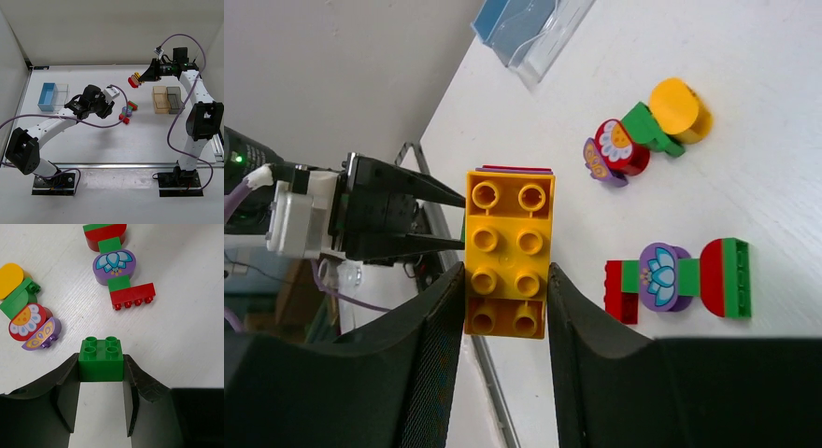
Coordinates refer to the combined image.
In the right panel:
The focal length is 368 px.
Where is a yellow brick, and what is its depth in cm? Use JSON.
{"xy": [509, 245], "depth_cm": 13.3}
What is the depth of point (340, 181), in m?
0.29
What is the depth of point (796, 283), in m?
0.28
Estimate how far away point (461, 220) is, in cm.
67.5
